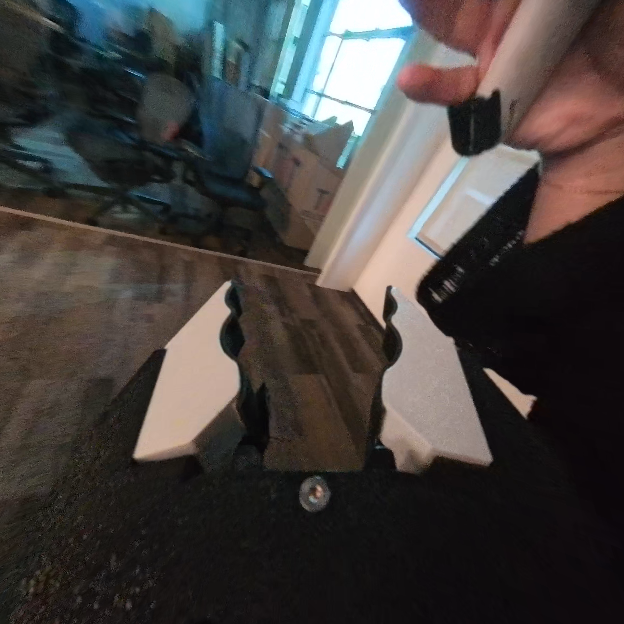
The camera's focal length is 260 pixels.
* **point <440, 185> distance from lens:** 192.1 centimetres
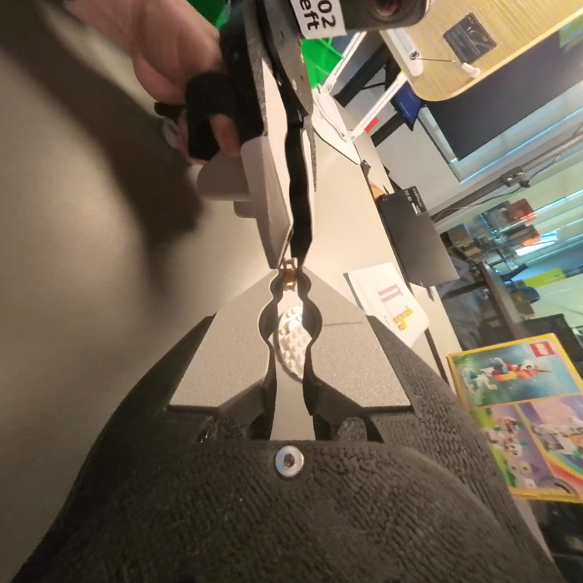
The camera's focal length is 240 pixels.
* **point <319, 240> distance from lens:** 29.9 centimetres
